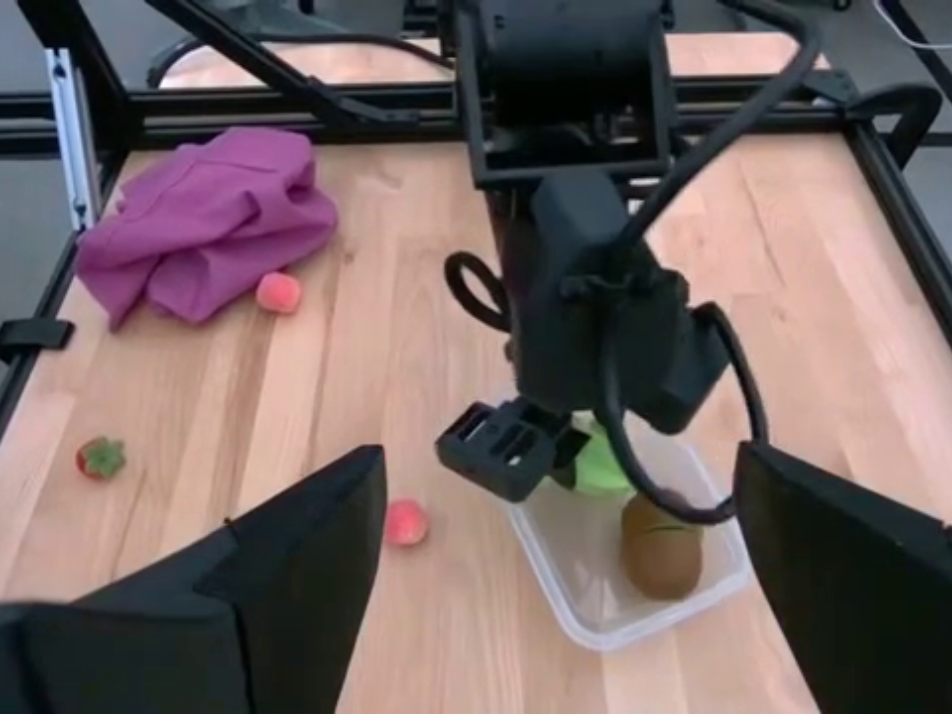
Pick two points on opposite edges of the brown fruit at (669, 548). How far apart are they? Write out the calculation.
Actual span ≈ 4.5 cm
Edge pixels: (621, 548), (701, 548)
Span in the image = 701 - 621 = 80 px
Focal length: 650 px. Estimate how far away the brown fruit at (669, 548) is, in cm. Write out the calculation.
Distance from the camera = focal length · actual span / span in the image = 650 · 4.5 / 80 = 36.6 cm
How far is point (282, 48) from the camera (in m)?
0.730
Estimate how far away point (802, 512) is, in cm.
8.5
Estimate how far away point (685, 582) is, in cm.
37.2
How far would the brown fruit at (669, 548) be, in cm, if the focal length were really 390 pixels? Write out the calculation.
Distance from the camera = focal length · actual span / span in the image = 390 · 4.5 / 80 = 21.9 cm
